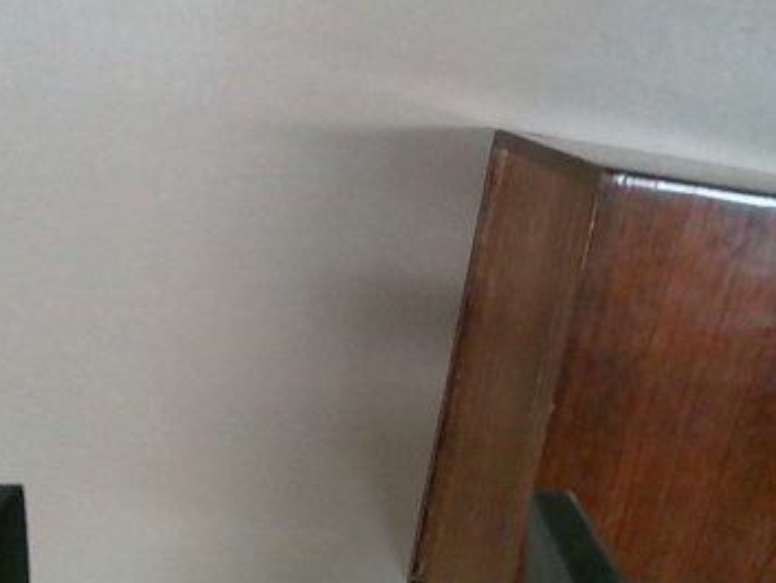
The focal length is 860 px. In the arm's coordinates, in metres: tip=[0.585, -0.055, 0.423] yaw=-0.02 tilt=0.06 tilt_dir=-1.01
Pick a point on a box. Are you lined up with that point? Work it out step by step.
Box: pixel (763, 421)
Going straight down, the gripper lands at: (294, 215)
Gap right in the image ≈ 0.221 m
Gap up in the image ≈ -0.073 m
Image right, in the arm's axes = (cos(yaw), sin(yaw)) = (cos(-0.02), sin(-0.02)) = (1.000, -0.020)
Image up, in the arm's axes = (-sin(yaw), cos(yaw)) = (0.020, 1.000)
Move = gap right × image right + gap up × image up = 0.221 × (1.000, -0.020) + (-0.073) × (0.020, 1.000) = (0.220, -0.077) m
Target = tip + move = (0.585, -0.055) + (0.220, -0.077) = (0.805, -0.132) m
Distance to move = √(0.220² + (-0.077)²) = 0.233 m
Lined up (within 0.02 m)? 0.233 ≥ 0.02, so no
